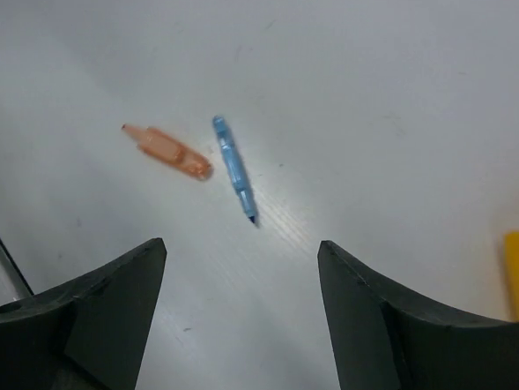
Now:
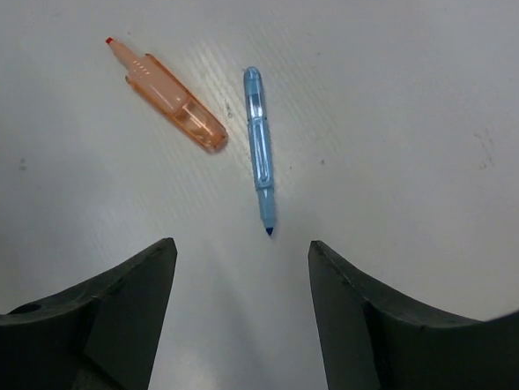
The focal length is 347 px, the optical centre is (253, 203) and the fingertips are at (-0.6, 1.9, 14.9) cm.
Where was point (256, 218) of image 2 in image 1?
[241, 213]
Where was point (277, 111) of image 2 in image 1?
[241, 140]
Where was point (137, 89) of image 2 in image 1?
[146, 151]
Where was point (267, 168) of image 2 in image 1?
[240, 176]
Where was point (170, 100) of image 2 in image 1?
[168, 152]
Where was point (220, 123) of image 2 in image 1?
[205, 158]
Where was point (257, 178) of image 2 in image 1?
[234, 183]
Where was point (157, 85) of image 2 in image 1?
[158, 145]
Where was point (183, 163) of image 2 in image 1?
[185, 192]
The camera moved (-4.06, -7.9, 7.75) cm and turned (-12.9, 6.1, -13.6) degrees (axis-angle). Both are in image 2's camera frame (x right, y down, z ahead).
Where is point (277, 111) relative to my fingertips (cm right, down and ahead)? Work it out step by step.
Match in image 1: (241, 140)
Lens distortion: small
With the camera's turn undone = (241, 140) rotated by (12.9, -6.1, 13.6) degrees = (228, 48)
Disparity in y = 48 − 111 = -63 px
Pixels from centre = 48 − 203 = -155 px
Depth = (focal length × move down − pixels from centre × move ahead) ÷ disparity = (347 × (-7.9) − (-155) × 7.75) ÷ (-63) = (-2741.3 − (-1201.25)) ÷ (-63) = -1540.05 ÷ (-63) = 24.4 cm
Right of the camera = (x − centre x) × depth ÷ focal length = (277 − 253) × 24.4 ÷ 347 = 1.7 cm
Down from the camera = (y − centre y) × depth ÷ focal length = (111 − 203) × 24.4 ÷ 347 = -6.5 cm
From the fingertips = (right, down, depth) − fingertips = (1.7, -6.5, 24.4) − (-0.6, 1.9, 14.9) = (2.3, -8.4, 9.5) cm
Between the fingers? no
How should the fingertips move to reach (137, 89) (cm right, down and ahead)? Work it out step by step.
Match in image 1: (146, 151)
Lens distortion: small
With the camera's turn undone = (146, 151) rotated by (12.9, -6.1, 13.6) degrees = (122, 32)
Disparity in y = 32 − 89 = -57 px
Pixels from centre = 32 − 203 = -171 px
Depth = (focal length × move down − pixels from centre × move ahead) ÷ disparity = (347 × (-7.9) − (-171) × 7.75) ÷ (-57) = (-2741.3 − (-1325.25)) ÷ (-57) = -1416.05 ÷ (-57) = 24.8 cm
Right of the camera = (x − centre x) × depth ÷ focal length = (137 − 253) × 24.8 ÷ 347 = -8.3 cm
Down from the camera = (y − centre y) × depth ÷ focal length = (89 − 203) × 24.8 ÷ 347 = -8.1 cm
From the fingertips = (right, down, depth) − fingertips = (-8.3, -8.1, 24.8) − (-0.6, 1.9, 14.9) = (-7.7, -10.0, 9.9) cm
Between the fingers? no
